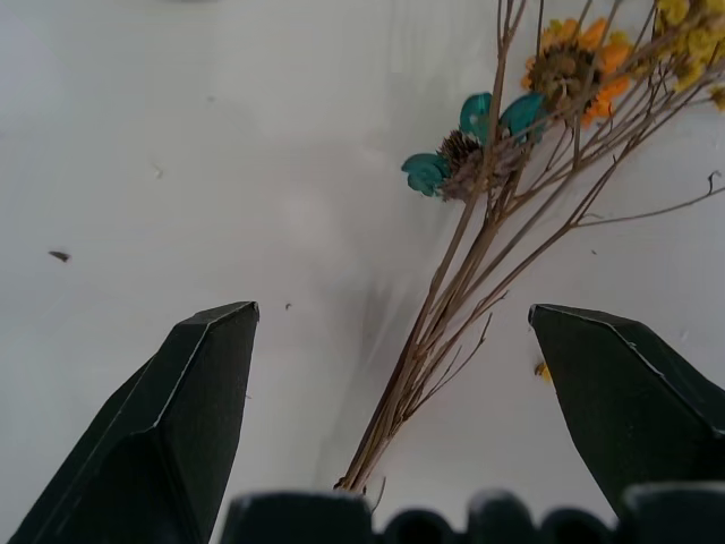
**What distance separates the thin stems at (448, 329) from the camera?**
15.9cm.

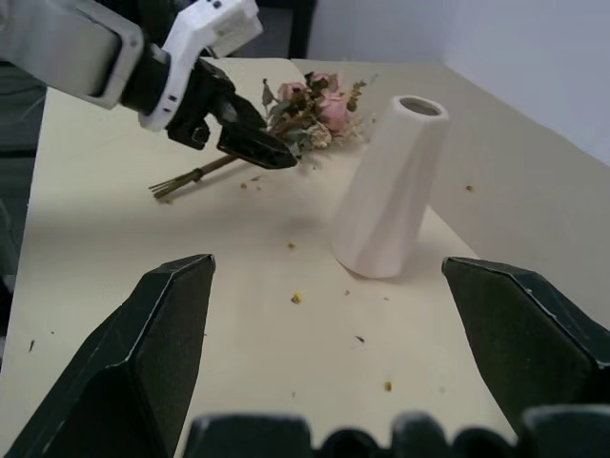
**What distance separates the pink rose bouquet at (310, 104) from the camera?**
47.0cm.

